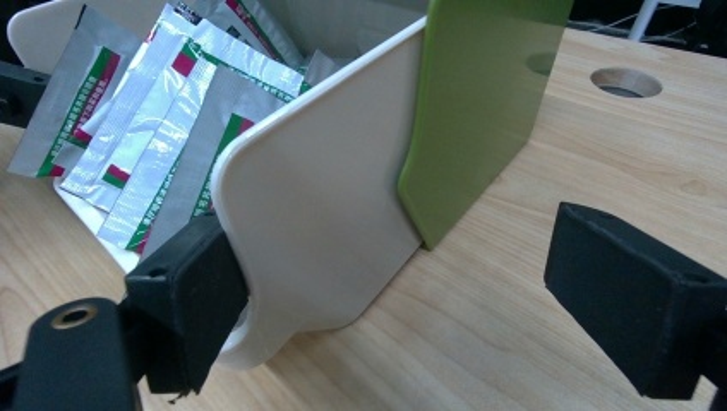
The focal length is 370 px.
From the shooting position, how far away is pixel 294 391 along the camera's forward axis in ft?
0.477

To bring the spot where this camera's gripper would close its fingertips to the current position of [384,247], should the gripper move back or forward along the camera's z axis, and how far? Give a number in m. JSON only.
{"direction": "forward", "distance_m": 0.038}

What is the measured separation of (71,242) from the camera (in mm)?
207

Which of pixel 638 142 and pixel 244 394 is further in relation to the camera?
pixel 638 142

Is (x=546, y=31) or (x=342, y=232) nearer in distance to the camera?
(x=342, y=232)

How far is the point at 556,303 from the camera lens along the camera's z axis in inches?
6.49

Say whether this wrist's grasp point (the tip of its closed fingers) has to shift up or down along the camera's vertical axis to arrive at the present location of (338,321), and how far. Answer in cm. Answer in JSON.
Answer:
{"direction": "down", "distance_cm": 4.2}

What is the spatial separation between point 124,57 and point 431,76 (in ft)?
0.456

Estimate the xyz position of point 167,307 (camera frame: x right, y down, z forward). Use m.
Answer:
(-0.034, 0.018, 0.064)

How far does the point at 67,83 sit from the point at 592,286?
0.655 feet

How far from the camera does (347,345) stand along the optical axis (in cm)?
15.7

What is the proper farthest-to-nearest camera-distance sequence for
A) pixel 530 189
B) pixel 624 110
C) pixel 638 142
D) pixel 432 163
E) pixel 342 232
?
pixel 624 110
pixel 638 142
pixel 530 189
pixel 432 163
pixel 342 232

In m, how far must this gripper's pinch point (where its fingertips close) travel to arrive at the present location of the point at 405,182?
0.022

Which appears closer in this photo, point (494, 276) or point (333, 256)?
point (333, 256)

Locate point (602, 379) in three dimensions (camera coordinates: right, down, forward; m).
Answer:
(0.092, 0.067, 0.142)

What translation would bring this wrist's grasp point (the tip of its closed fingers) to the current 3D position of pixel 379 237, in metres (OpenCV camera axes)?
(-0.003, 0.005, 0.026)

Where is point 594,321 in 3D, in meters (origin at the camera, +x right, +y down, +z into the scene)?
(0.049, 0.025, 0.079)

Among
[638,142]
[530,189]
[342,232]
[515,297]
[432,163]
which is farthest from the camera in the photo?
[638,142]

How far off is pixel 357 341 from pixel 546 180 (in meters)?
0.146

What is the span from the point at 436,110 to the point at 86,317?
0.103 metres

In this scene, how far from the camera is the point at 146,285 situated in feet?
0.205

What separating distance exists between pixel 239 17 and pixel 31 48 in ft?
0.343

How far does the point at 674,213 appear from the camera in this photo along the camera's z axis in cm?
19.7

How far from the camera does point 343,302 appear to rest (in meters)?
0.149

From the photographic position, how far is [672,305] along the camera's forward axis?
2.41 inches

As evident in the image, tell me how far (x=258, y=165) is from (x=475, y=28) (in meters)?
0.084

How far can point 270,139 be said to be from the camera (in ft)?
0.237
